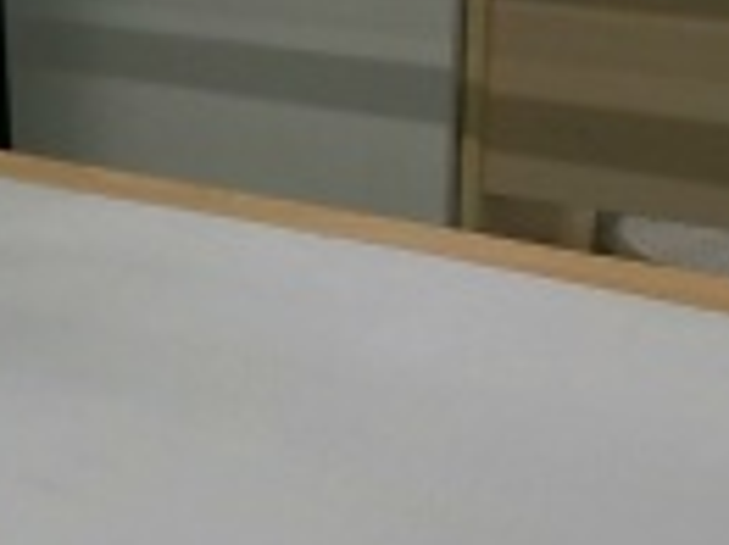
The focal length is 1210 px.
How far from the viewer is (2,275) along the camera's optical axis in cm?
47.3

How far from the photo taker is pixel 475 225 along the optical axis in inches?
64.96

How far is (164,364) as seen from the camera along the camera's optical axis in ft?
1.31

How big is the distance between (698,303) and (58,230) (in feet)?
0.91

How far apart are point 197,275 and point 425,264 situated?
0.09 metres

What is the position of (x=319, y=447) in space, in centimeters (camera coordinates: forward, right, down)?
(34.7, -1.3, 5.1)

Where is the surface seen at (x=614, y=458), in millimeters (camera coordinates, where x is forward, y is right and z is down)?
(341, 72, 53)

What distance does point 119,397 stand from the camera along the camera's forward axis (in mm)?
375

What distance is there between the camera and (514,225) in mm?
1738

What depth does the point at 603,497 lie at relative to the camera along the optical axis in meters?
0.32

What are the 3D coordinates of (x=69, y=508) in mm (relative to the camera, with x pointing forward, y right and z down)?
(314, -77, 62)

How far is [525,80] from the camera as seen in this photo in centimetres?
157.2

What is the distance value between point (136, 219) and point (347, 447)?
22.6 cm

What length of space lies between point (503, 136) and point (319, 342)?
4.027 ft

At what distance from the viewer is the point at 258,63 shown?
1.70 m

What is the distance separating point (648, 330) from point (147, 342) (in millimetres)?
176

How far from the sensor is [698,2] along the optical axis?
4.706ft
